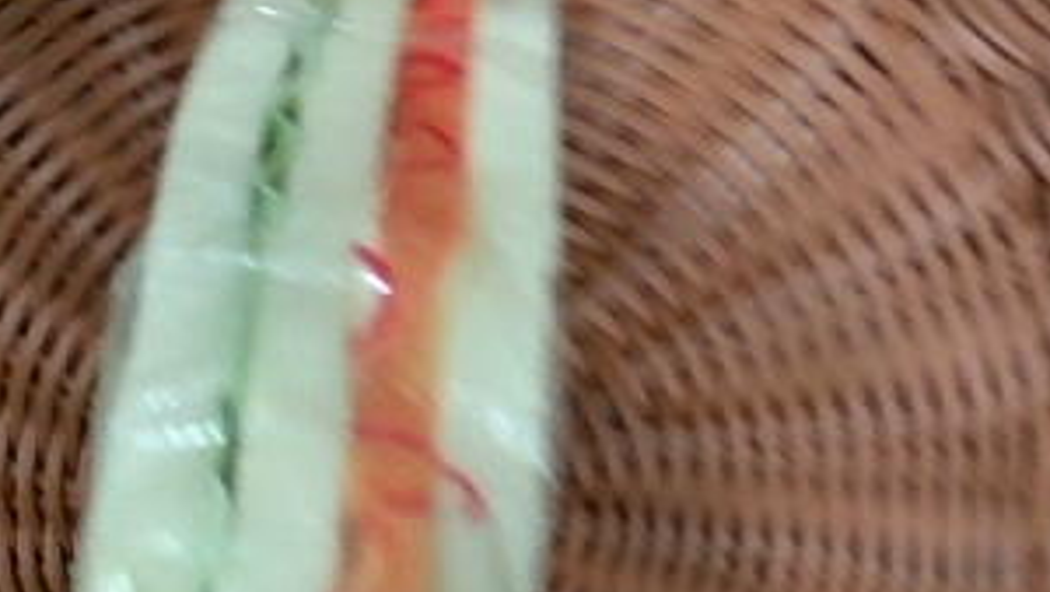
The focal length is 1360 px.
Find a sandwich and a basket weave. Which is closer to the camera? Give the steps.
Sandwich: pixel (327, 558), depth ≈ 13.9 cm
Basket weave: pixel (925, 201), depth ≈ 21.2 cm
Compare the depths: 13.9 < 21.2
Closer to the camera: sandwich
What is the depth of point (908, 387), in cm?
22.0
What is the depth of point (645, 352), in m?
0.224
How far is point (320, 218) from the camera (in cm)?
16.0
